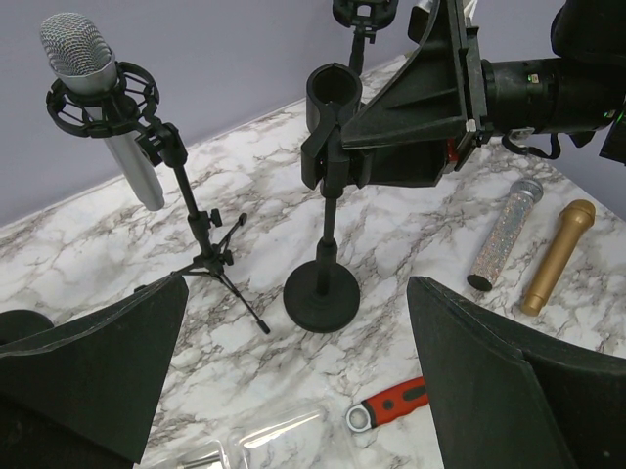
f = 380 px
Operator: Is the gripper's horizontal pixel coordinate smaller or larger than the microphone at 90,61's, when x is measured from the right edge of the camera image?
[A] larger
[B] smaller
Robot: [B]
Operator: Say someone nudges the microphone at 90,61 straight toward the middle of the picture. Would it slide right or left?
[A] right
[B] left
Robot: [A]
